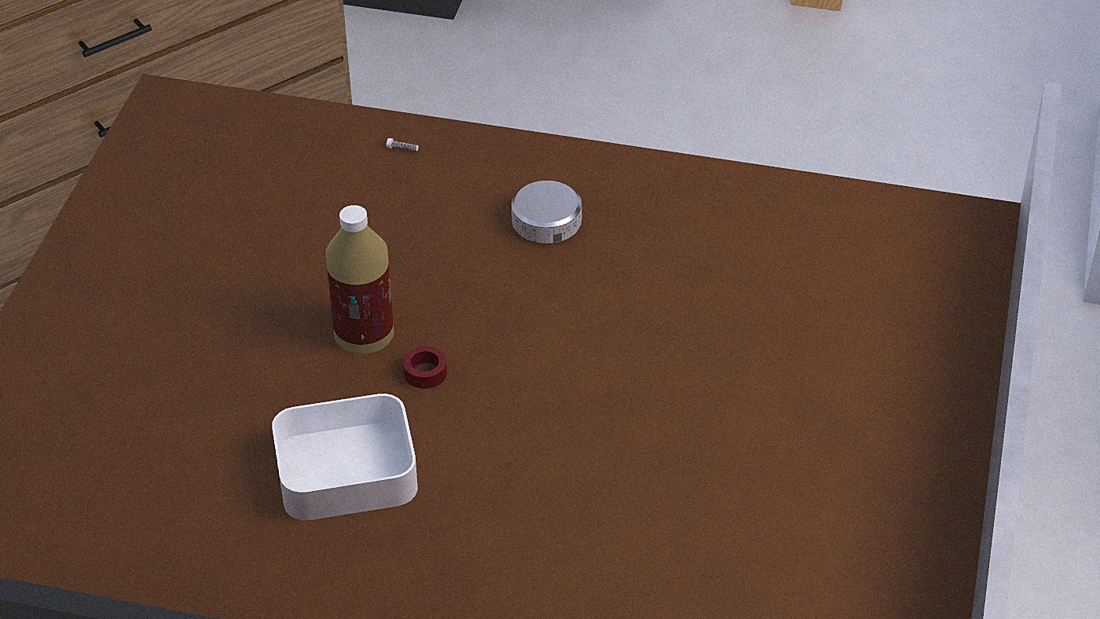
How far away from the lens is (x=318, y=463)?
91.80 inches

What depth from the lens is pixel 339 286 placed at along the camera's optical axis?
238.8 cm

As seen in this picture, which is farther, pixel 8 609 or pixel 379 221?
pixel 379 221

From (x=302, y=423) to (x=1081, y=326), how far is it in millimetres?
1876

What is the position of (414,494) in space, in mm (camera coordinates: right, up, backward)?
(-145, -198, -2298)

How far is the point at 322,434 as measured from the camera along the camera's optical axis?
7.747 feet

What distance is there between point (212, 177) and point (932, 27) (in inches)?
84.61

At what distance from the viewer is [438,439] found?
2360 mm

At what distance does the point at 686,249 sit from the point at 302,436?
532 millimetres

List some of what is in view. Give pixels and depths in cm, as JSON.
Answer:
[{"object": "bottle", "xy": [359, 285], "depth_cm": 237.9}]

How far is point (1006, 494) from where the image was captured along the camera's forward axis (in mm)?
2063

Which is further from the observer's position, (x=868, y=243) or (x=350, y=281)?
(x=868, y=243)

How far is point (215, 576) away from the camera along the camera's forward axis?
7.298 ft

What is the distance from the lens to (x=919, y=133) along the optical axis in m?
4.165

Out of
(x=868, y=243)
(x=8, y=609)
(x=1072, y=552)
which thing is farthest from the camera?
(x=1072, y=552)

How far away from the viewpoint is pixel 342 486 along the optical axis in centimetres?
225.2

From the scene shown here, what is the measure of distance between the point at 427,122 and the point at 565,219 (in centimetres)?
28.9

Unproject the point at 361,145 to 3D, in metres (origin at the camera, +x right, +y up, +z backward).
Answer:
(-0.239, 0.208, -2.720)
